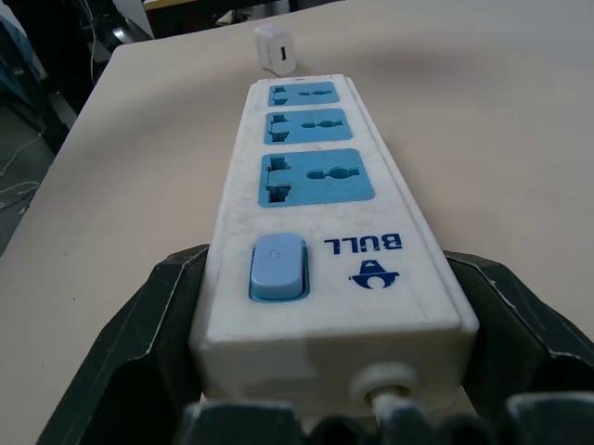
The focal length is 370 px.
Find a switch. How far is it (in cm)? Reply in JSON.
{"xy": [277, 268], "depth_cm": 7.4}
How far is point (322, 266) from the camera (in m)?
0.078
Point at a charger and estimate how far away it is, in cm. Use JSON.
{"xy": [276, 48], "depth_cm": 30.6}
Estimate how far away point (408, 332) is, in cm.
6.5
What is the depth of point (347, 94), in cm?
16.7
